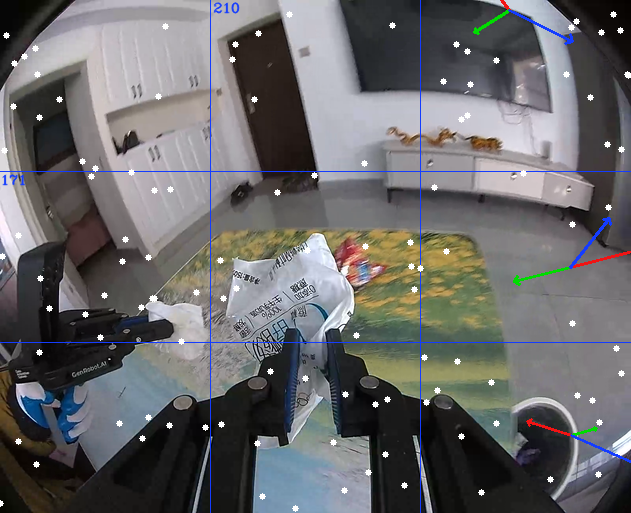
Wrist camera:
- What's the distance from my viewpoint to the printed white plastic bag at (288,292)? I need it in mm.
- About 134 mm
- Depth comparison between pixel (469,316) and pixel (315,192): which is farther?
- Pixel (315,192)
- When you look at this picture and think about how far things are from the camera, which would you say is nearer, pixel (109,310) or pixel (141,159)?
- Pixel (109,310)
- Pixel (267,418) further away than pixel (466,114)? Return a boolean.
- False
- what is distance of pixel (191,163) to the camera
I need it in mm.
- About 1960 mm
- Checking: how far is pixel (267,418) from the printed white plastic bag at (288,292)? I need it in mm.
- About 77 mm
